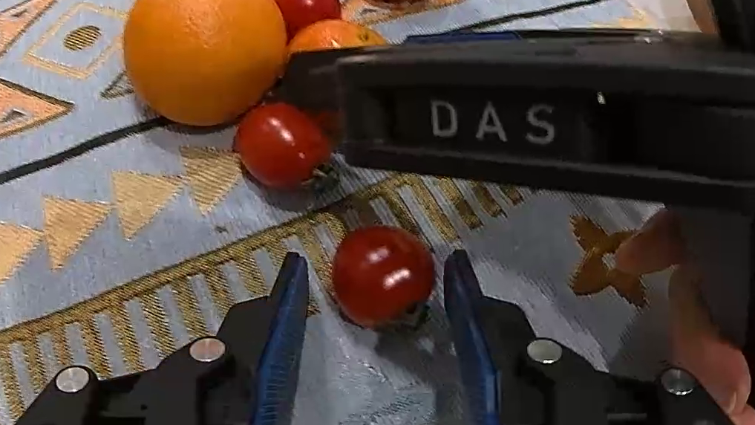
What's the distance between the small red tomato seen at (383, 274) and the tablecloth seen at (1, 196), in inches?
5.4 inches.
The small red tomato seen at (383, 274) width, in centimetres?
2.9 centimetres.
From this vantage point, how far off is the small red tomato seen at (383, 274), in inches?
4.6 inches.
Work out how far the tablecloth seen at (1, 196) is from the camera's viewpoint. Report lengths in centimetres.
12.5 centimetres.
